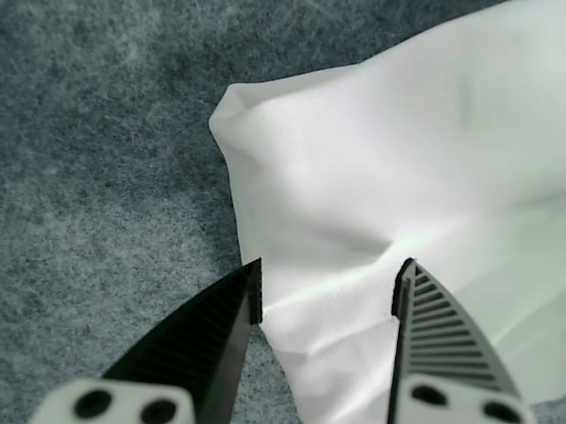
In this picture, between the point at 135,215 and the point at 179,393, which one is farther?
the point at 135,215

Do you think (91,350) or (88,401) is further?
(91,350)

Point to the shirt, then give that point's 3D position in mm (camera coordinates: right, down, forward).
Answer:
(398,168), at (48, -16, 159)

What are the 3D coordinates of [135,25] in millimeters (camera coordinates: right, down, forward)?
(-50, -66, 145)

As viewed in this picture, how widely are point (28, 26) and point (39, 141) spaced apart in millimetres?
43

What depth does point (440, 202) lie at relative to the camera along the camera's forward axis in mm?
163

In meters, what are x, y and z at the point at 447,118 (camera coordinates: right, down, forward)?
(0.065, -0.034, 0.154)

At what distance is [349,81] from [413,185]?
0.048 m

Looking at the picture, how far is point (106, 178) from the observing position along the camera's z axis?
171 mm

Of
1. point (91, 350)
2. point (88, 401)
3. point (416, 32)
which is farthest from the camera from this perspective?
point (91, 350)

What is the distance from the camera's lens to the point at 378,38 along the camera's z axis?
14.6 centimetres

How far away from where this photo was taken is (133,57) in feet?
0.488

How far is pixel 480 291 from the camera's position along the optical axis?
17.0 centimetres

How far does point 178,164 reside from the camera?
0.551 ft

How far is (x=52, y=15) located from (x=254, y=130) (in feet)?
0.273

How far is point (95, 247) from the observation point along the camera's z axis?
0.184m

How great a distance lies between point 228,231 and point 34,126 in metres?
0.088

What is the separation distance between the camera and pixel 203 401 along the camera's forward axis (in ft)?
0.254
